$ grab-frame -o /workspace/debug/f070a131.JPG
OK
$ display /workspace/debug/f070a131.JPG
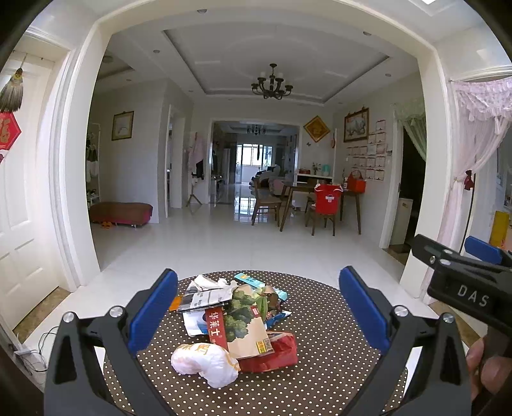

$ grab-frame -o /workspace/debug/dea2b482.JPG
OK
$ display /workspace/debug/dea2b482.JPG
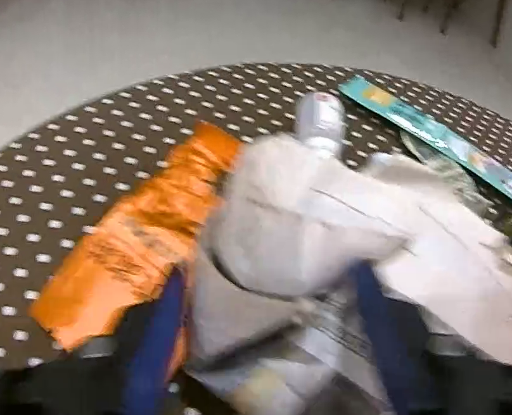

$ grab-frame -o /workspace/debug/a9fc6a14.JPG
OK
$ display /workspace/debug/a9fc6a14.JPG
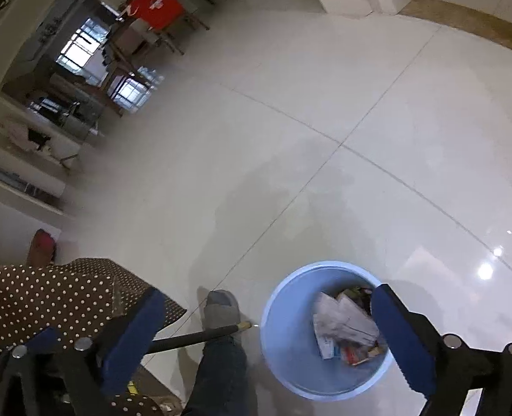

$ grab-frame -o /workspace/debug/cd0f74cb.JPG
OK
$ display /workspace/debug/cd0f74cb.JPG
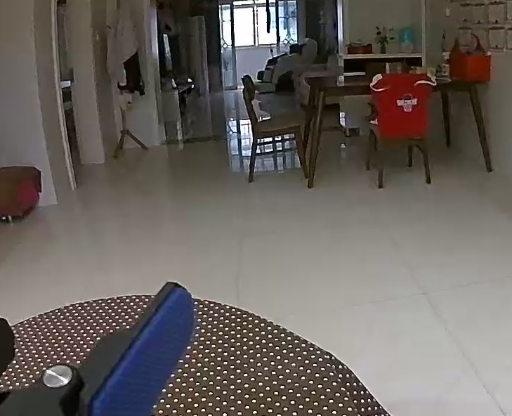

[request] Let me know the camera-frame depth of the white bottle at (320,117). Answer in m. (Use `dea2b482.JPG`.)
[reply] 0.20
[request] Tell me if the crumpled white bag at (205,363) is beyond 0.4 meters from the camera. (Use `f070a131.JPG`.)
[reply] No.
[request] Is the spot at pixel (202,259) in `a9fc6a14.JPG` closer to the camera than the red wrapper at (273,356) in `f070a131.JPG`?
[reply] No.
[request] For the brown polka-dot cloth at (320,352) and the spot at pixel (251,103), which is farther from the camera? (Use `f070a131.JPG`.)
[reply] spot at pixel (251,103)
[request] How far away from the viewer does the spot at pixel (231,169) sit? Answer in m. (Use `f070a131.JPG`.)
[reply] 5.30
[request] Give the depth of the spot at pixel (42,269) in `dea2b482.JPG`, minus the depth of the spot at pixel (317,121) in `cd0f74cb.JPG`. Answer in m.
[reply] -3.10
